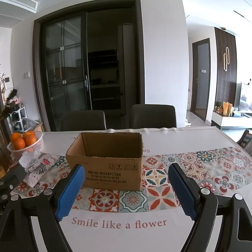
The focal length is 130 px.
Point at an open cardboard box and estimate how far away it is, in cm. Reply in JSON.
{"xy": [106, 162], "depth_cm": 35.4}
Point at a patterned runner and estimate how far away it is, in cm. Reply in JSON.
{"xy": [197, 175], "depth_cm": 44.4}
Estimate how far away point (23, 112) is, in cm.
157.8
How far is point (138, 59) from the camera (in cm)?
144.4
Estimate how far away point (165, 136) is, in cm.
74.8
